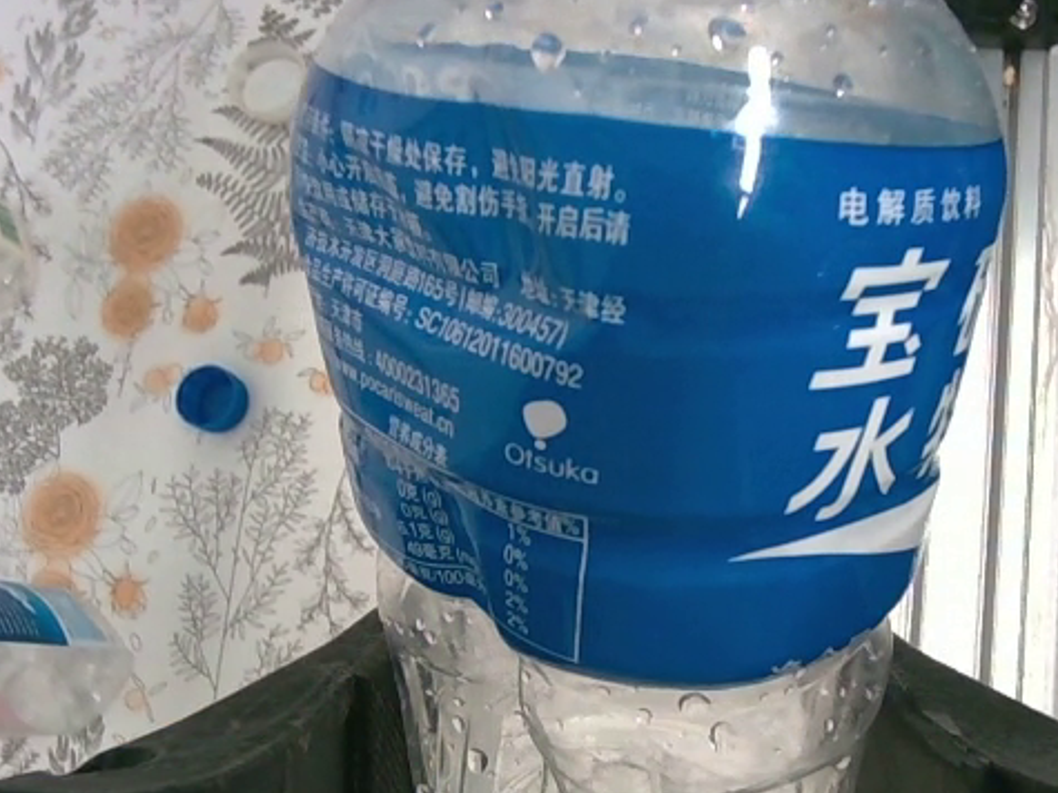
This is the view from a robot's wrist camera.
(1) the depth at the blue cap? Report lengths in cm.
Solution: I'd estimate 41.3 cm.
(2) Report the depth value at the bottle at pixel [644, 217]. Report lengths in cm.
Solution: Roughly 5.6 cm from the viewpoint.
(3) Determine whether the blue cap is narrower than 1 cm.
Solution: no
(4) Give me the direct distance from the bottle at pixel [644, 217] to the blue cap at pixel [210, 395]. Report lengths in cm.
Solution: It's about 40.8 cm.
